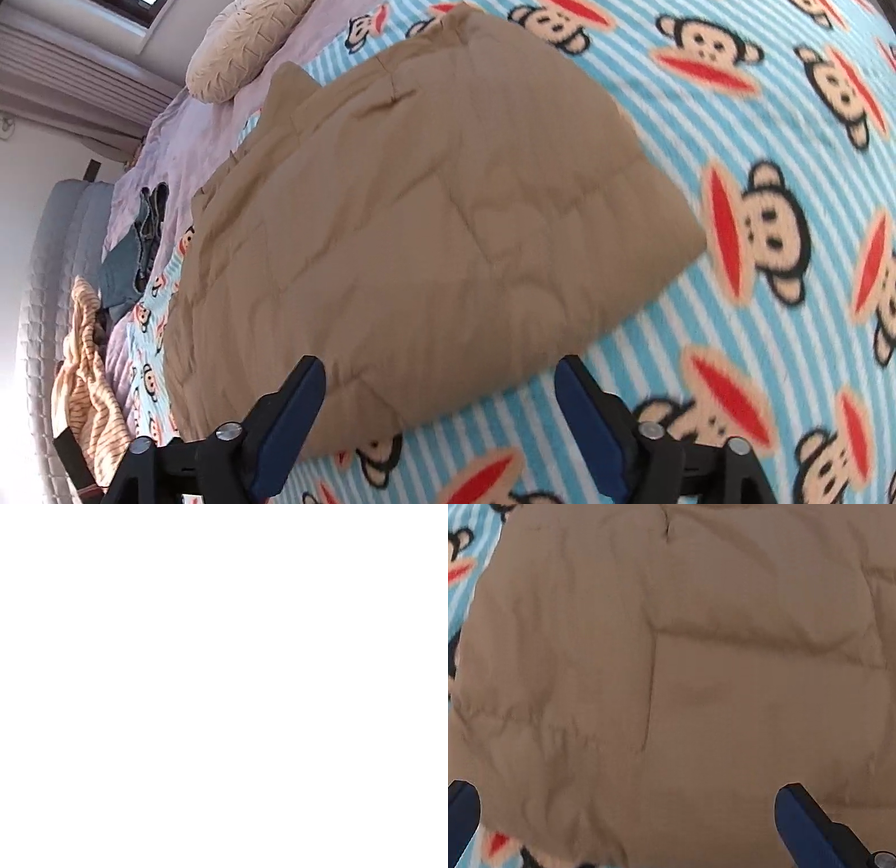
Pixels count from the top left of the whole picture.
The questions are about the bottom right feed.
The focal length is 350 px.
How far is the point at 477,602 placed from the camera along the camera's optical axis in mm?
180

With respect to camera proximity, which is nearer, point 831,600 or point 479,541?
point 831,600

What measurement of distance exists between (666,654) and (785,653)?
0.06 m

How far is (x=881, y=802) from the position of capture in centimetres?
14.2

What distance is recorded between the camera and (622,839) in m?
0.16

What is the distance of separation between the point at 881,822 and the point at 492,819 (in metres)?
0.20

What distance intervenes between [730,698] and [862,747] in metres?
0.07

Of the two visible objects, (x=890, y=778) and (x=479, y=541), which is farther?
(x=479, y=541)

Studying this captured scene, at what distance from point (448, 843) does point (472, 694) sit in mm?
114

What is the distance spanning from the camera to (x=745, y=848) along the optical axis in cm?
15.7

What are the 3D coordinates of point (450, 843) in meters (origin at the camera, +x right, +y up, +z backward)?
(-0.058, -0.043, -0.074)

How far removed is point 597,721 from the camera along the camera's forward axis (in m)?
0.17

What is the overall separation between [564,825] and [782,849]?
109 mm

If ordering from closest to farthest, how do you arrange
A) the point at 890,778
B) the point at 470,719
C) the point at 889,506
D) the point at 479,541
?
the point at 890,778 < the point at 470,719 < the point at 889,506 < the point at 479,541

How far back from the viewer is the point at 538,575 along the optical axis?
18.0 centimetres

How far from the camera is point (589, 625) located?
0.571 ft

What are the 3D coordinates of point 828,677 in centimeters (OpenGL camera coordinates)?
(7.2, 0.3, -15.1)

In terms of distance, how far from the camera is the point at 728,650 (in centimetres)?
15.9

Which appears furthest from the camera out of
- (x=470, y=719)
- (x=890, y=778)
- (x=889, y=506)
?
(x=889, y=506)

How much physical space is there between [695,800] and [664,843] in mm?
27

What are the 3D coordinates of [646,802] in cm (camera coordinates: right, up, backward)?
(-1.1, -5.4, -15.9)

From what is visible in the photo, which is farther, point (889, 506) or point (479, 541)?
point (479, 541)

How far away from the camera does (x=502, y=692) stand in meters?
0.17
